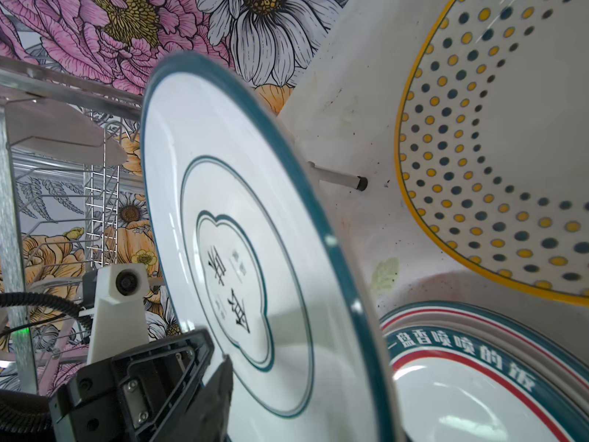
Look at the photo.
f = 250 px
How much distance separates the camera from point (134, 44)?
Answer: About 438 mm
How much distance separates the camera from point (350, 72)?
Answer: About 371 mm
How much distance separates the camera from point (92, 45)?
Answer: About 433 mm
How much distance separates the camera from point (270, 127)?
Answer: About 63 mm
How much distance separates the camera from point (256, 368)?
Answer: About 127 mm
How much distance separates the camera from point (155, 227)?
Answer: About 189 mm
